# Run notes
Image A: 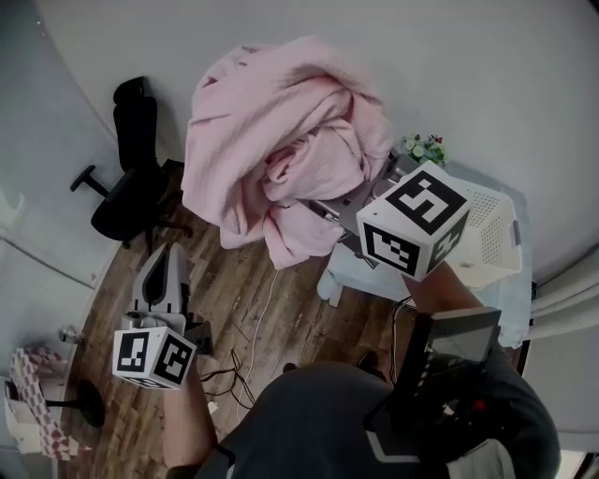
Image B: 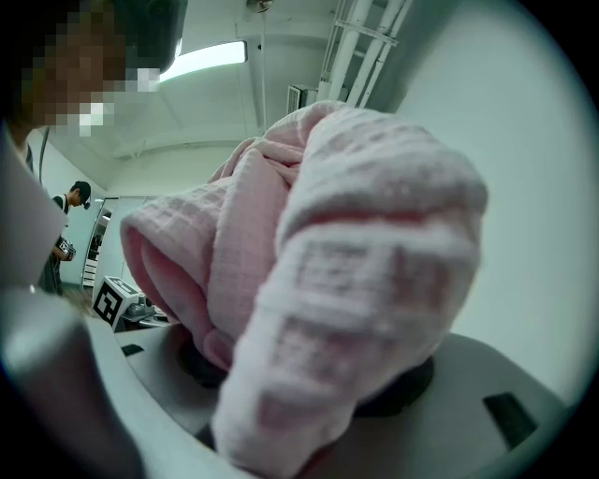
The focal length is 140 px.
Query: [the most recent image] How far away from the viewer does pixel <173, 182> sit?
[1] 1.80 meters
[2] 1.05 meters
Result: 1
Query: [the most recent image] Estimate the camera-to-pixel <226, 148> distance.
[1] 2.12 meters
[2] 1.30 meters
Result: 1
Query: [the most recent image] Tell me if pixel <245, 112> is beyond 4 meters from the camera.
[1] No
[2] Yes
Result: 1
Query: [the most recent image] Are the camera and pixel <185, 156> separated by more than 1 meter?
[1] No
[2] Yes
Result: 2
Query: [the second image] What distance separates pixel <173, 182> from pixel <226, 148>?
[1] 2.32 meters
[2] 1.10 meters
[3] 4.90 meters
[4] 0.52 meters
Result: 2
